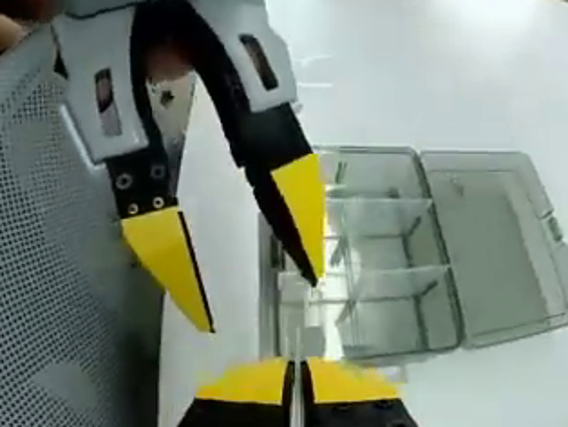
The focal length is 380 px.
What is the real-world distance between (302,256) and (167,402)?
161mm

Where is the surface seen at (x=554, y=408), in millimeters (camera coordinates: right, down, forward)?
(217, 162, 222)

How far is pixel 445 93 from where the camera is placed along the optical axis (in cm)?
41.5

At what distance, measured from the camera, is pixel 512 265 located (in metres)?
0.25

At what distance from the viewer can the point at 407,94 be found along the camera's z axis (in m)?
0.41

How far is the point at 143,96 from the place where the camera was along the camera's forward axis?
0.424 feet

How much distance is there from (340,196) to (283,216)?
186 mm

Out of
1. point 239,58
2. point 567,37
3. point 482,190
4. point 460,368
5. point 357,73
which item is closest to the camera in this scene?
point 239,58

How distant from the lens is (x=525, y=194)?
28.9cm

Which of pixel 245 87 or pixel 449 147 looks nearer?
pixel 245 87

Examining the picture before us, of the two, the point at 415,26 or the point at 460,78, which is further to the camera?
the point at 415,26

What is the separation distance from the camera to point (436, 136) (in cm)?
37.2

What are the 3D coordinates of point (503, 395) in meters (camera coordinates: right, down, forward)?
(0.166, 0.141, 0.232)

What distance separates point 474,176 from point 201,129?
25.6 centimetres

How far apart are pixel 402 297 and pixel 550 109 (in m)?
0.38

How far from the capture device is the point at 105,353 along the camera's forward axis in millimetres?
231

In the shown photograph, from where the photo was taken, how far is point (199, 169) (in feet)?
1.09

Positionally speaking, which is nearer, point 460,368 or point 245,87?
point 245,87

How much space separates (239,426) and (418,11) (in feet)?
2.08

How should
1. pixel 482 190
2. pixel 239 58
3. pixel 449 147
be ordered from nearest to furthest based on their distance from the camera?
pixel 239 58, pixel 482 190, pixel 449 147

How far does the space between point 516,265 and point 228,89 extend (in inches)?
9.71

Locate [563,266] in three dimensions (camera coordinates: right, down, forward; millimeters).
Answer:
(224, 47, 245)

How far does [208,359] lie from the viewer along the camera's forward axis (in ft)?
0.80
